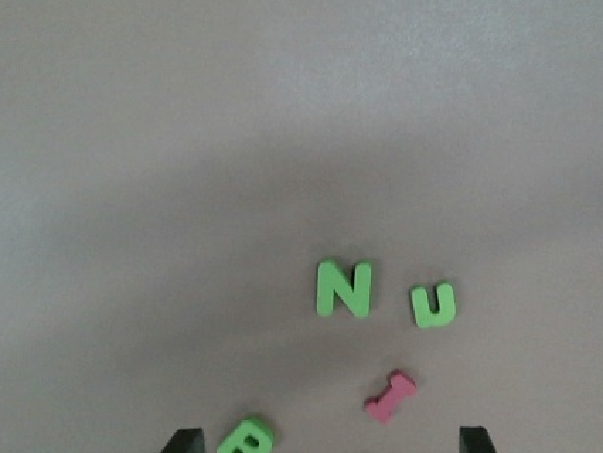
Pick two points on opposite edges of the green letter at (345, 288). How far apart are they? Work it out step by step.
True size ≈ 2.9 cm
Endpoints: (318, 287), (370, 290)
Size in the image = sqrt((370 - 318)^2 + (290 - 287)^2) = 52 px
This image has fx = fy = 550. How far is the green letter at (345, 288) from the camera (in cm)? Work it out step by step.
Depth = focal length * true size / size in the image = 550 * 2.9 / 52 = 30.7 cm
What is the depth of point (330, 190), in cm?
29.9
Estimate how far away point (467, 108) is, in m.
0.290
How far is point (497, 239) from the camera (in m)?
0.307
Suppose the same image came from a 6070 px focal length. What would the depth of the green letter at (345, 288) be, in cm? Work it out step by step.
Depth = focal length * true size / size in the image = 6070 * 2.9 / 52 = 338.5 cm
